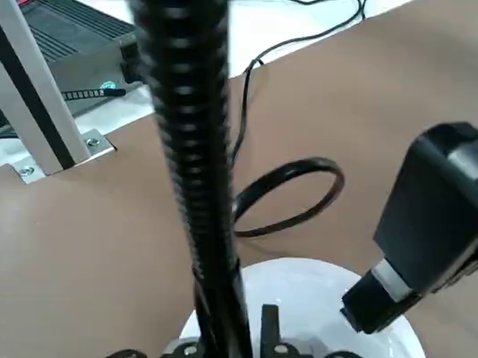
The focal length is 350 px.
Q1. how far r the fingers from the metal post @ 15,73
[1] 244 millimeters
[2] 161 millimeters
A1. 1

